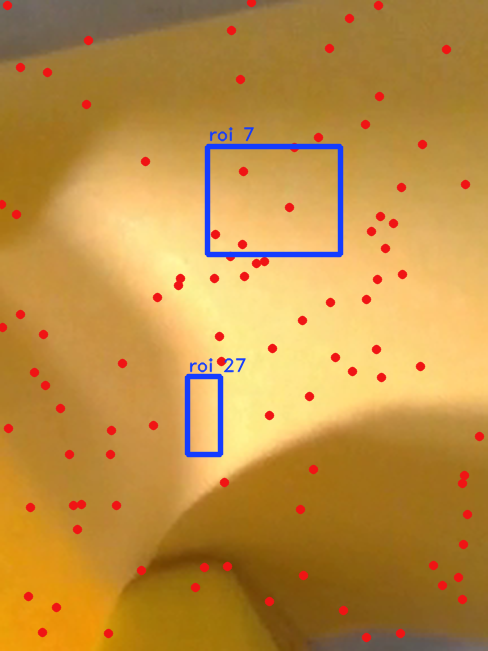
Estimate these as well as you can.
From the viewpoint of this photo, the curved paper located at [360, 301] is 98 mm away.
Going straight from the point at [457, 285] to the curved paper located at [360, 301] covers 10 mm.
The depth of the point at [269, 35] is 84 mm.
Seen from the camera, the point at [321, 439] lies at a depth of 109 mm.
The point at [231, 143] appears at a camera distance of 88 mm.
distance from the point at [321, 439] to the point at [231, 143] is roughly 39 mm
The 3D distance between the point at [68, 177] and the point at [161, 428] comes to 33 mm.
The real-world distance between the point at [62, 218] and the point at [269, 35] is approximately 27 mm.
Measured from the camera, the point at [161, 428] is 107 mm away.
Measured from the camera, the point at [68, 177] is 90 mm away.
